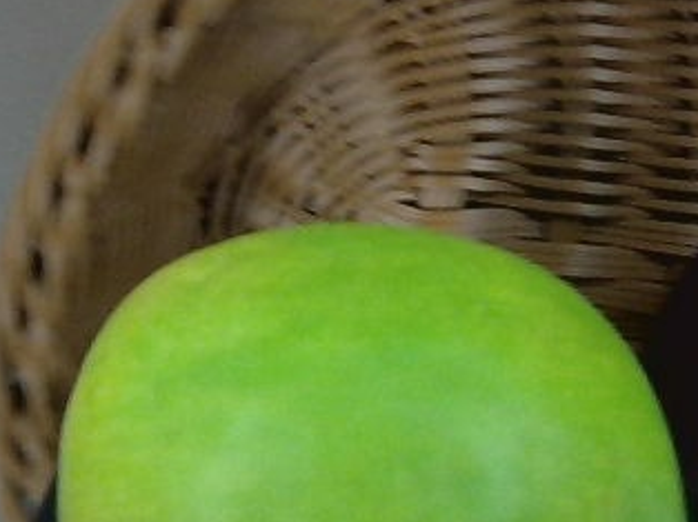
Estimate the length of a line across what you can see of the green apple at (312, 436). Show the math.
Real size ≈ 8.7 cm
Endpoints: (63, 436), (667, 436)
Size in the image = 667 − 63 = 604 px
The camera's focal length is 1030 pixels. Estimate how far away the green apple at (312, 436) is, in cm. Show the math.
Distance = focal length × real size / size in the image = 1030 × 8.7 / 604 = 14.8 cm
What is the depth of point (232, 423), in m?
0.138
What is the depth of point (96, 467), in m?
0.143
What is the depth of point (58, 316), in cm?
20.1
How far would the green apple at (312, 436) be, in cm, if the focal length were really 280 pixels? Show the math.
Distance = focal length × real size / size in the image = 280 × 8.7 / 604 = 4.0 cm
